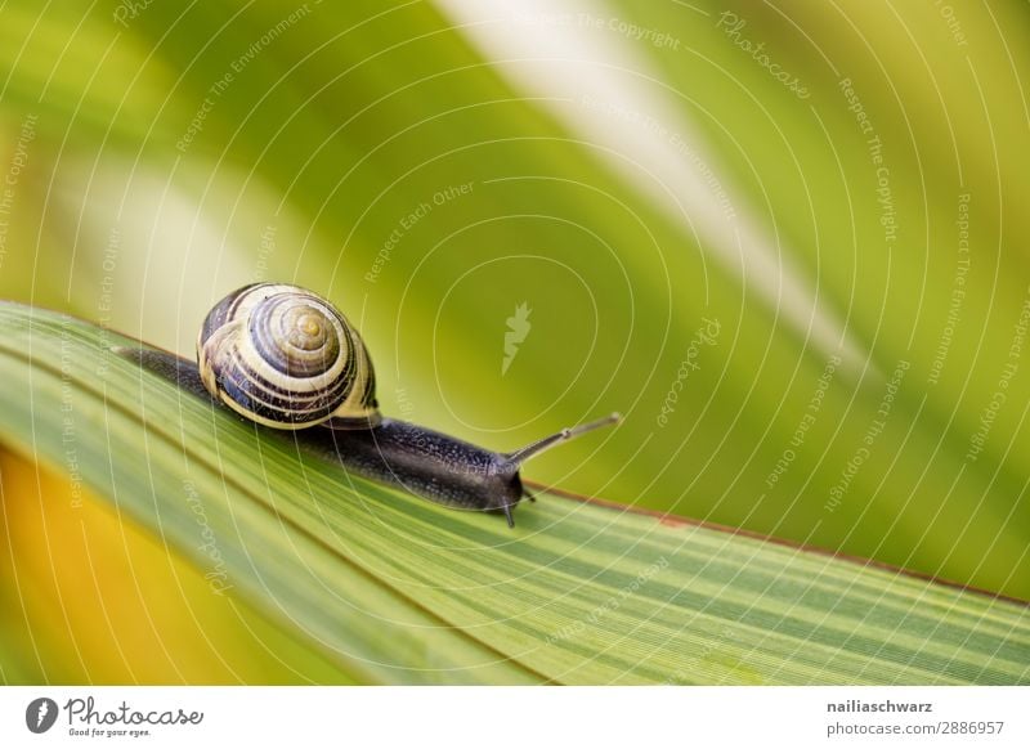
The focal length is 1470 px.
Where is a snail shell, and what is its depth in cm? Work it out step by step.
Position in the image: (287, 359)
Edges: (204, 321), (376, 403)
Apparent size = sqrt((376 - 204)^2 + (403 - 321)^2) = 191 px
Physical size ≈ 2.0 cm
Distance from the camera = focal length * physical size / apparent size = 1470 * 2.0 / 191 = 15.4 cm
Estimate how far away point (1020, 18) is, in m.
0.177
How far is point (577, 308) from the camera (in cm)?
17.7
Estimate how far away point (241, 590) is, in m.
0.150
